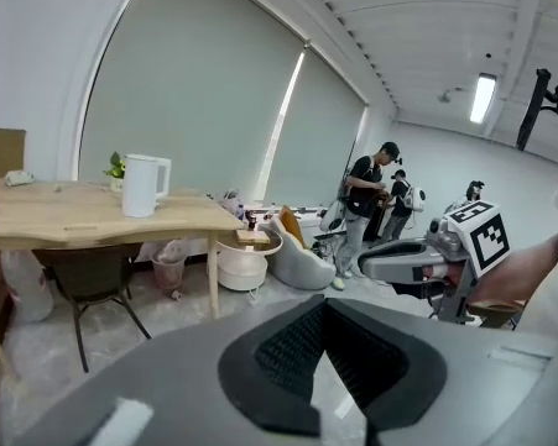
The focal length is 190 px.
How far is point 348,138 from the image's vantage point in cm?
287.9

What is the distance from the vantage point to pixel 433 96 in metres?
1.972

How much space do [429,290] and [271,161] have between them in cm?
216.6

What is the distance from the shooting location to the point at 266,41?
143.6 cm

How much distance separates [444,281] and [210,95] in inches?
76.63

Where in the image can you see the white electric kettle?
(145, 184)

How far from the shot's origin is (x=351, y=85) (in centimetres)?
228.2

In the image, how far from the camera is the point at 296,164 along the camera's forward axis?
242.7 centimetres

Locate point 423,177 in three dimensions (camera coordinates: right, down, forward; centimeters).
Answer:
(273.7, -86.4, 281.1)

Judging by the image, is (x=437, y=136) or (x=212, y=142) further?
(x=437, y=136)

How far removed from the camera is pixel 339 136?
271.8 cm

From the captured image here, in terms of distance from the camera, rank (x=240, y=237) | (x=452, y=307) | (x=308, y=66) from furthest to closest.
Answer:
(x=308, y=66), (x=240, y=237), (x=452, y=307)

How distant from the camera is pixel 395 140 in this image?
10.385ft

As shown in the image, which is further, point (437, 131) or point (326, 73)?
point (437, 131)

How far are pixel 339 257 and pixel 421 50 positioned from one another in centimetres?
273.6

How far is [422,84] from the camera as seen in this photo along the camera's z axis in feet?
6.064

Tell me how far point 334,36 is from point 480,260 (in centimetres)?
273.0

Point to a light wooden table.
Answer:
(62, 221)

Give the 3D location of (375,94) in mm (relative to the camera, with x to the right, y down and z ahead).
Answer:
(1593, -2275, 2523)
